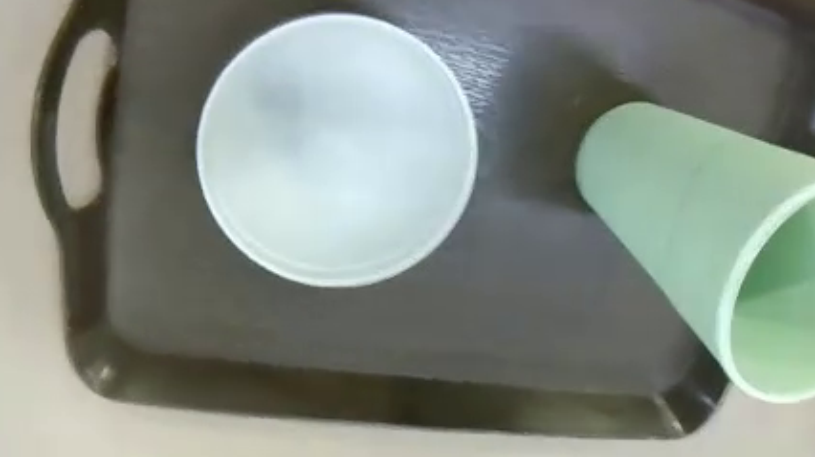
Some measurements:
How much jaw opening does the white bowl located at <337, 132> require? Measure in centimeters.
11.6 cm
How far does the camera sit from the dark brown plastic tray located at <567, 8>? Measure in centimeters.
31.9 cm
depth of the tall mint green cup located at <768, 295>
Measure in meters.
0.292 m
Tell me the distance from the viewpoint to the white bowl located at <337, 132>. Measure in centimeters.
31.1 cm
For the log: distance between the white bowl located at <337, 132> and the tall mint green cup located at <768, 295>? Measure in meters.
0.209 m
